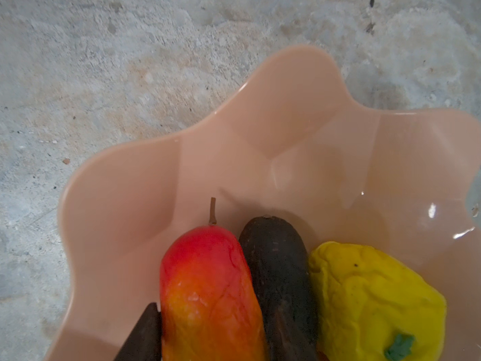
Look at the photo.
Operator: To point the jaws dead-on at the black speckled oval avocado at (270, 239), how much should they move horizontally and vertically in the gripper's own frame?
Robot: 0.023m to the right, 0.009m up.
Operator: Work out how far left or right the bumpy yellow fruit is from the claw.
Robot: 0.069m to the right.
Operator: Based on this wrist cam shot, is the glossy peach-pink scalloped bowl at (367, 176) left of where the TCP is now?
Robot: No.
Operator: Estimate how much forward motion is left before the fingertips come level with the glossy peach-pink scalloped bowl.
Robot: 0.070m.
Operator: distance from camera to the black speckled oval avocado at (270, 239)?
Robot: 0.120m.
